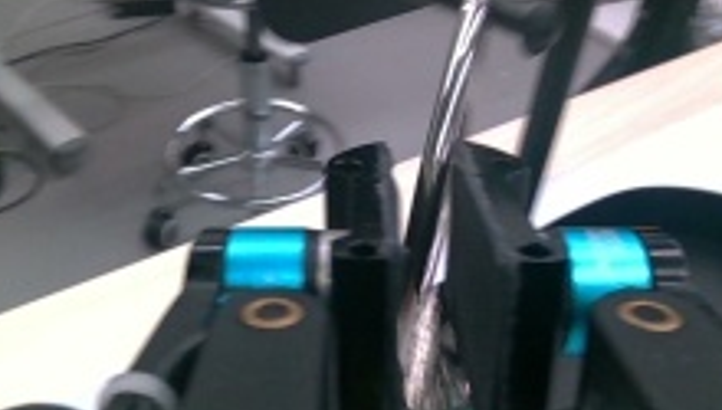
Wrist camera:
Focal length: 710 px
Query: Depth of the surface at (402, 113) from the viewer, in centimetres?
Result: 165.3 cm
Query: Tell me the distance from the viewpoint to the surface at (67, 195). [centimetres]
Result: 135.3 cm
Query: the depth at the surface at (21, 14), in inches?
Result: 75.9 in
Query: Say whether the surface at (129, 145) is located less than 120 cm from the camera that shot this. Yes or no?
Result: no
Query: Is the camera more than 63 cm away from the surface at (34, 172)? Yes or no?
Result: yes
